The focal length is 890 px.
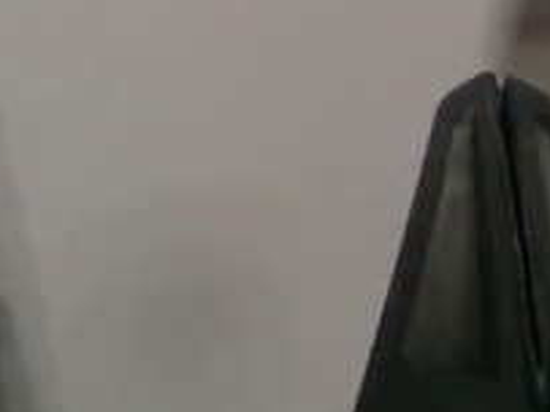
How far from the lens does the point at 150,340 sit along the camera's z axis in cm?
47.7

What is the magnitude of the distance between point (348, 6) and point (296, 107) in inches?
2.08

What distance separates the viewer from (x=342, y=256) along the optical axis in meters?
0.48

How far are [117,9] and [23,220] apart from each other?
0.355 feet

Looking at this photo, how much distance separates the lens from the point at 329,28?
382 millimetres

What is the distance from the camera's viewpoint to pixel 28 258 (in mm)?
419

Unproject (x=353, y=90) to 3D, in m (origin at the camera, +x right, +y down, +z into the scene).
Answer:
(0.036, -0.053, 0.408)

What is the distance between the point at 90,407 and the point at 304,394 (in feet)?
0.41

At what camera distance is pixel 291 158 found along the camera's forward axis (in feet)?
1.39

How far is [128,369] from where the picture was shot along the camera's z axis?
0.49 metres

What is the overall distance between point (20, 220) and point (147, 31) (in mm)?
104

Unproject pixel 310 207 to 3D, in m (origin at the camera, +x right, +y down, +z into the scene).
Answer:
(0.018, 0.000, 0.449)

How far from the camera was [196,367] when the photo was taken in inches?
19.81

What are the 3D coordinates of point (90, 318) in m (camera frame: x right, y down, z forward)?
(-0.087, 0.053, 0.456)

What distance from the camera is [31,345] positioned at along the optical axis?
18.06 inches

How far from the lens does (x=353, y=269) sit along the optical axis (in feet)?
1.60

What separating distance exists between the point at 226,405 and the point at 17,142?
22.2cm
